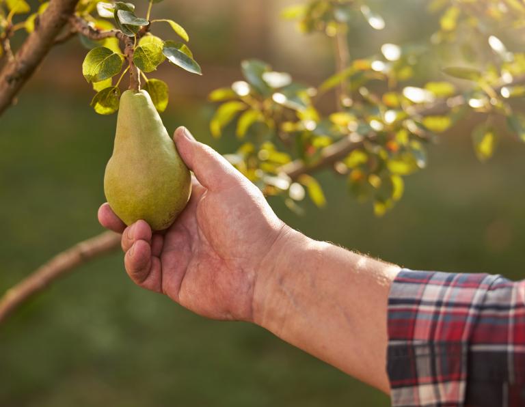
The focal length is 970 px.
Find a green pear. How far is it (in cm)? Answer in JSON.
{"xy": [145, 166], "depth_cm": 65.2}
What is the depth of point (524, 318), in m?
0.563
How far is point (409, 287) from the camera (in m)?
0.603
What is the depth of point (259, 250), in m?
0.679
